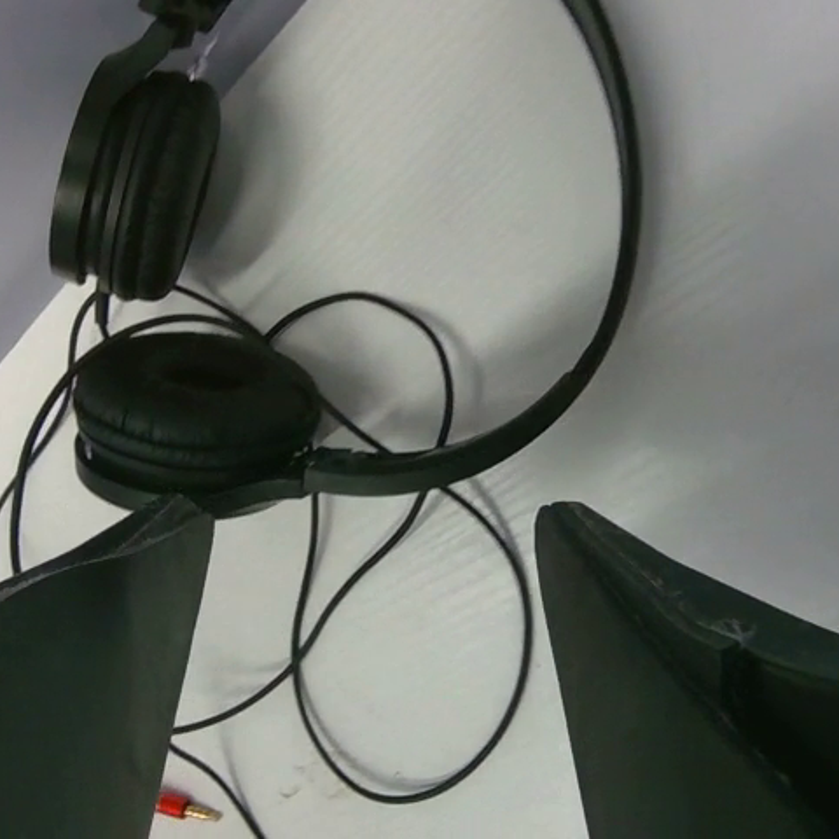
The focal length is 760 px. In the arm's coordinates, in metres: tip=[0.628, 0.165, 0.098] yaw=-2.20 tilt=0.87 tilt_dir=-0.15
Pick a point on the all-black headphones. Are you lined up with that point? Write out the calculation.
All-black headphones: at (196, 406)
Where the gripper would land if lowered vertically: (458, 472)
Error right in the image ≈ -0.062 m
Error up in the image ≈ 0.015 m
Image right, in the arm's axes = (cos(yaw), sin(yaw)) = (cos(-2.20), sin(-2.20)) = (-0.589, -0.808)
Image up, in the arm's axes = (-sin(yaw), cos(yaw)) = (0.808, -0.589)
Move = error right × image right + error up × image up = -0.062 × (-0.589, -0.808) + 0.015 × (0.808, -0.589) = (0.049, 0.041) m
New position = tip + move = (0.628, 0.165) + (0.049, 0.041) = (0.677, 0.206) m
Length of the move = √(0.049² + 0.041²) = 0.064 m
Lined up (within 0.02 m)? 0.064 ≥ 0.02, so no
